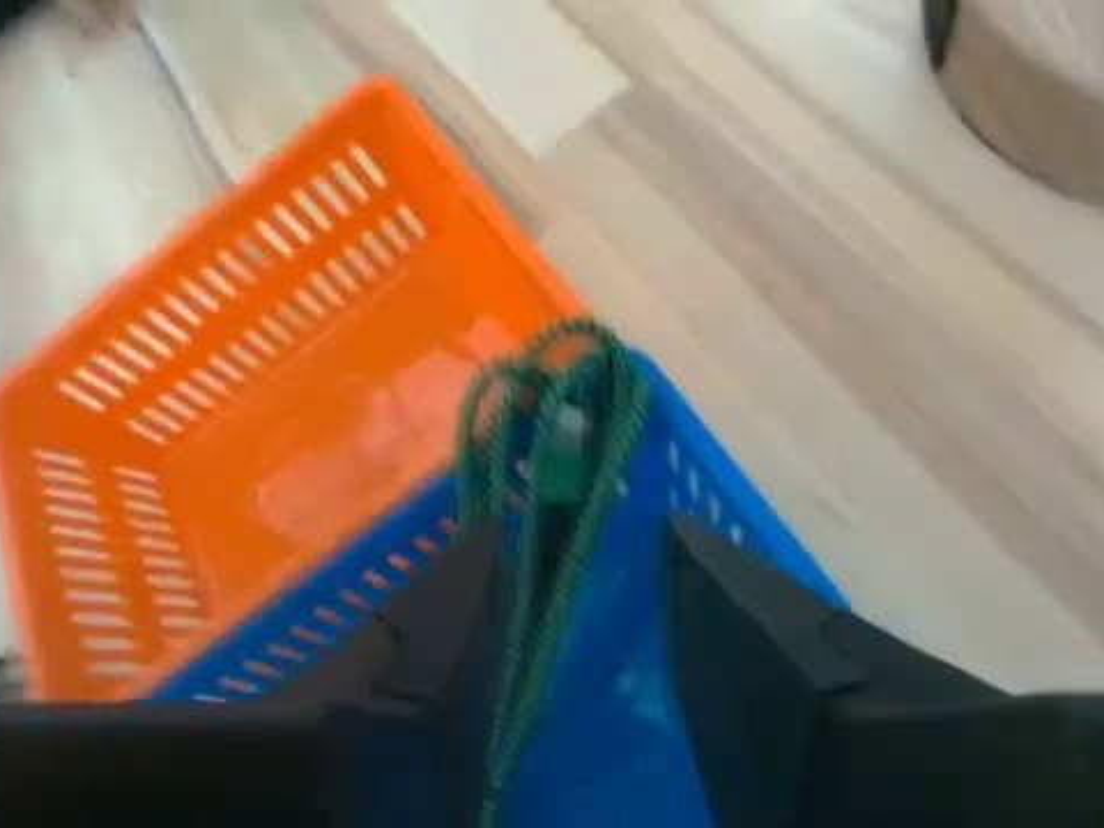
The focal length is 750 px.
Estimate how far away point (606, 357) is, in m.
0.143
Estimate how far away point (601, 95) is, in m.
0.248
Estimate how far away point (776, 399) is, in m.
0.194
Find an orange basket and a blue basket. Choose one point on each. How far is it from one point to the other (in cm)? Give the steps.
Orange basket: pixel (221, 422), depth ≈ 25.1 cm
Blue basket: pixel (608, 773), depth ≈ 17.2 cm
Offset in the image plane ≈ 14.5 cm
Depth offset = 25.1 − 17.2 = 7.9 cm
Total distance = √(offset in the image plane² + depth offset²) = √(14.5² + 7.9²) = 16.5 cm
